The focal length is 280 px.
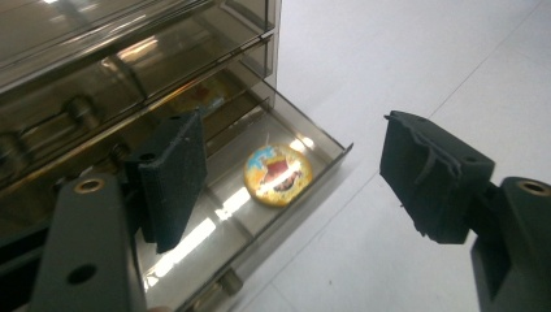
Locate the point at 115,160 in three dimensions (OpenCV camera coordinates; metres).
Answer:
(-0.075, 0.002, 0.131)

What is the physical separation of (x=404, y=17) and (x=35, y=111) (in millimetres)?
306

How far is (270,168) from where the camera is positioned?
0.18 meters

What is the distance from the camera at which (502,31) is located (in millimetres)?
276

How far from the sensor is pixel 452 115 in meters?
0.22

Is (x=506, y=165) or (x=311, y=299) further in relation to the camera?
(x=506, y=165)

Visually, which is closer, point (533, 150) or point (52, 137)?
point (52, 137)

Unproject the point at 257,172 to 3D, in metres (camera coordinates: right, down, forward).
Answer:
(-0.011, 0.010, 0.183)

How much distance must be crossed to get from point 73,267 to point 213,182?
0.13m

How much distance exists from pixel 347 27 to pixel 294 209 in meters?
0.19

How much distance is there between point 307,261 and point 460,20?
0.29 meters

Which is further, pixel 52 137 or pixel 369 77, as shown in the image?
pixel 369 77

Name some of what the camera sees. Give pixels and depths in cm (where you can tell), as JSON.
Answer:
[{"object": "smoky transparent drawer box", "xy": [130, 59]}, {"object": "open drawer", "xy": [325, 152], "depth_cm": 19.4}, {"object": "round badge", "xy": [278, 174], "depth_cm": 18.2}]

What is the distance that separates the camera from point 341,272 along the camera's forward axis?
161mm

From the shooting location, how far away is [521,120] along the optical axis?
0.22 meters

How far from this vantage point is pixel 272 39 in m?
0.16

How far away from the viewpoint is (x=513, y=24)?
28.4 centimetres

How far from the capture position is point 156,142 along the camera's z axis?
0.08 m
